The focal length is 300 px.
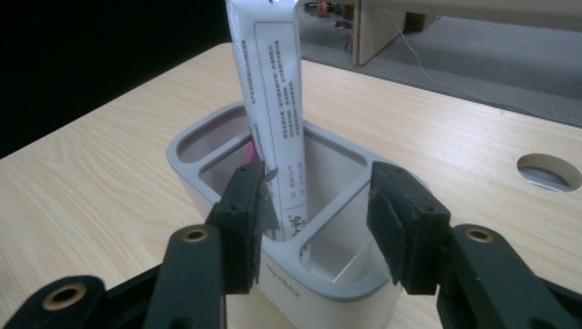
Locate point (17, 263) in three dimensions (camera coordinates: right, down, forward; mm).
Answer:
(-250, 90, 272)

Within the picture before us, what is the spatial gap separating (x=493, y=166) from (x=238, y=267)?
11.90 inches

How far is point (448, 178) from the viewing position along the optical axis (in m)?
0.286

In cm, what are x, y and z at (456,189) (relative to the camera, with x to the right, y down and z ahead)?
(15.5, 2.3, 27.5)

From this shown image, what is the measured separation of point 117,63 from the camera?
579mm

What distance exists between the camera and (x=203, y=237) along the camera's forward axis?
6.8cm

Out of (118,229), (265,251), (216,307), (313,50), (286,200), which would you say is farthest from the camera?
(313,50)

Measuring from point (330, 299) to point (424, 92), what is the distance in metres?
0.357

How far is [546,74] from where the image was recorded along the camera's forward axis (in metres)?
1.525

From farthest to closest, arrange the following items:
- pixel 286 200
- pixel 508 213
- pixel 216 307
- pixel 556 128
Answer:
pixel 556 128
pixel 508 213
pixel 286 200
pixel 216 307

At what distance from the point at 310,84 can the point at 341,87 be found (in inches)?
1.76

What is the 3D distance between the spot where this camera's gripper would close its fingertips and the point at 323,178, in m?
0.084

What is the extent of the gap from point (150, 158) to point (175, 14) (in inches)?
16.97

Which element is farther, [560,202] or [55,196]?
[55,196]

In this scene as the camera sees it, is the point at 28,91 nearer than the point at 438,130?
No

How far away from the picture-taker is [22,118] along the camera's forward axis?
491 millimetres

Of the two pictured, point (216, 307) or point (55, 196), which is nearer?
point (216, 307)

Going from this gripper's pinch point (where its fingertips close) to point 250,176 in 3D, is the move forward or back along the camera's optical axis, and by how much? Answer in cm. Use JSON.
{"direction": "back", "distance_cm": 2.0}

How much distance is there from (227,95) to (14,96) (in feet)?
1.158

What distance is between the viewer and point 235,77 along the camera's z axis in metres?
0.474

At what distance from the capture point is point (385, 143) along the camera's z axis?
0.330m

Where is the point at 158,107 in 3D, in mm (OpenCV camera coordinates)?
(-192, -85, 434)

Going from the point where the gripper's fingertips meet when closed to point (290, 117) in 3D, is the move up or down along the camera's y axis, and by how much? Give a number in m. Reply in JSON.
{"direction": "up", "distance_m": 0.035}

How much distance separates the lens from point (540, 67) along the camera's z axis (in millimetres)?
1577

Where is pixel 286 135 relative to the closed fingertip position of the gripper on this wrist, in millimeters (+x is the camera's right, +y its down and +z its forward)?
(-11, -25, 55)

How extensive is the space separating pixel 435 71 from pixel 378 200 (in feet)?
5.943

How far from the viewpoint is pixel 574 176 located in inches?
10.99
